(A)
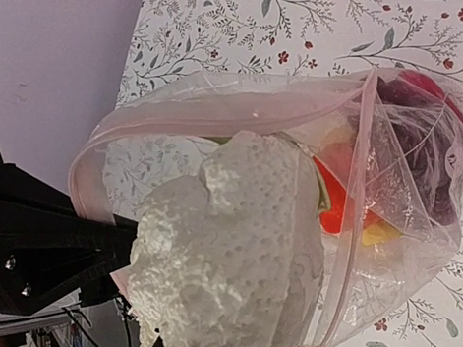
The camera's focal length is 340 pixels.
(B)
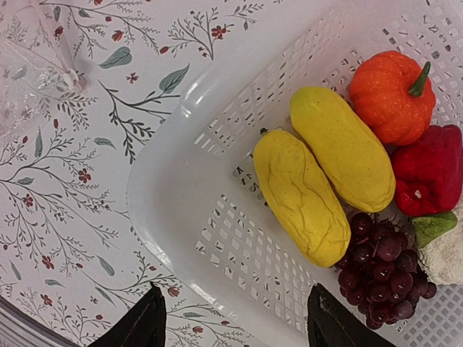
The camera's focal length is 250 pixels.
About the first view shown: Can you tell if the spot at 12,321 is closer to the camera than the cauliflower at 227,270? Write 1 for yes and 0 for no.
0
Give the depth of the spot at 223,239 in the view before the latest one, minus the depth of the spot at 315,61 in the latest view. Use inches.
-4.7 inches
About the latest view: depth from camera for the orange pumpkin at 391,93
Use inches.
5.8 inches
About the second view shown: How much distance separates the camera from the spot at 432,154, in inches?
6.0 inches
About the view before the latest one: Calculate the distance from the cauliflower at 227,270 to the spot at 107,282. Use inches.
23.5 inches
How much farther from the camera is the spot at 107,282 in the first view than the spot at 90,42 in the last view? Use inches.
15.8 inches
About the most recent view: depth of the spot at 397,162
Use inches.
6.9 inches
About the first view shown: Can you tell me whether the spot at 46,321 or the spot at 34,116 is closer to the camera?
the spot at 34,116
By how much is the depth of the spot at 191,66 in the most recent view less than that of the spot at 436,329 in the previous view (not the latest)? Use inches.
3.5 inches
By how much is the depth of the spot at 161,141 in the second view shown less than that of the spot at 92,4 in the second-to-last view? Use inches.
20.3 inches
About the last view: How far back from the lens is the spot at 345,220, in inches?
6.6 inches
